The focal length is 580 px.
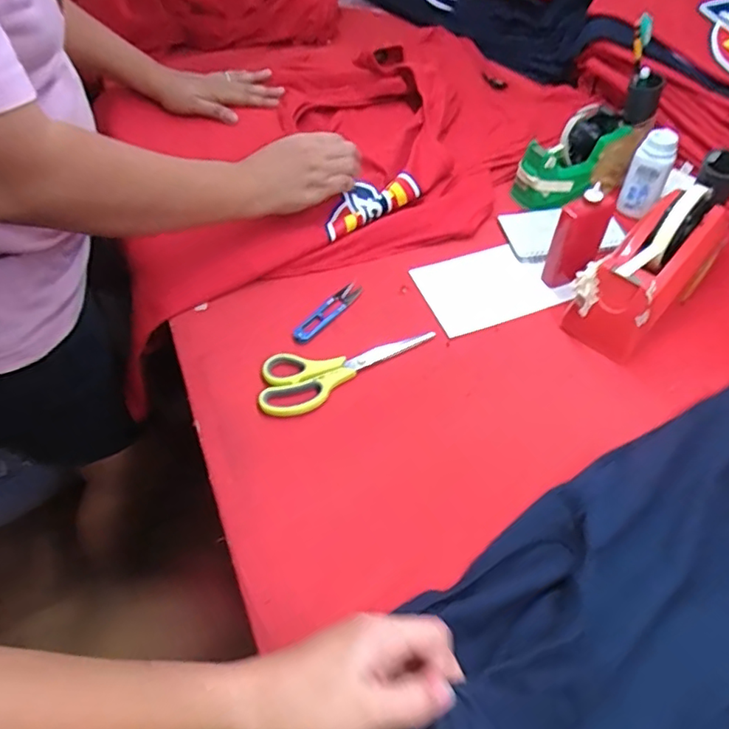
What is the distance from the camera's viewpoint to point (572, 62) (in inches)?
34.88

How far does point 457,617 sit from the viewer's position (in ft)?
1.384

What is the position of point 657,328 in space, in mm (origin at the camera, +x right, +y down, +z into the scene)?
(303, -37, 598)

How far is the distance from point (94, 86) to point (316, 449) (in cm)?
74.3

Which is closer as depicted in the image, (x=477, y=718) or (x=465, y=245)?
(x=477, y=718)

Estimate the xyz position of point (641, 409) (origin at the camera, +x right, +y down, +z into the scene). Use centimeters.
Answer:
(26.5, 4.3, 55.1)

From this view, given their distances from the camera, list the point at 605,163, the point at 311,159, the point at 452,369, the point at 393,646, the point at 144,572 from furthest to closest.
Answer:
the point at 144,572 > the point at 605,163 > the point at 311,159 > the point at 452,369 > the point at 393,646

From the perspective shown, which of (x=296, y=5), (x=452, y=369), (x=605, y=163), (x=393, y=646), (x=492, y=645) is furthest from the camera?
(x=296, y=5)

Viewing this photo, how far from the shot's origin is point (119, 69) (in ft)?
2.611

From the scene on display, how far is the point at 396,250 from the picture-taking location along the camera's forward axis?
0.687 meters

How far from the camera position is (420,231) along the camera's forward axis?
2.272 feet

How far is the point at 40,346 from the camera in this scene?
64.1 centimetres

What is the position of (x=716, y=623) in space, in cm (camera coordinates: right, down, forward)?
(24.5, 18.1, 40.2)

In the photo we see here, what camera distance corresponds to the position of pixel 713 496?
454mm

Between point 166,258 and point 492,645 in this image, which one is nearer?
point 492,645

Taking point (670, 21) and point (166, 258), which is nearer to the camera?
point (166, 258)

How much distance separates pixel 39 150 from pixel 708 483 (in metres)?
0.578

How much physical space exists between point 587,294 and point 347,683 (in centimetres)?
40.9

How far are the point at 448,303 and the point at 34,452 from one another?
0.577m

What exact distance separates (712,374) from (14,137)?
2.132ft

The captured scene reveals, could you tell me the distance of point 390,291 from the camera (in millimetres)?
644

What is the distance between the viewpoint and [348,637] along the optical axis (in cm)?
32.2

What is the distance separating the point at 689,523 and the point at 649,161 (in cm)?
42.4
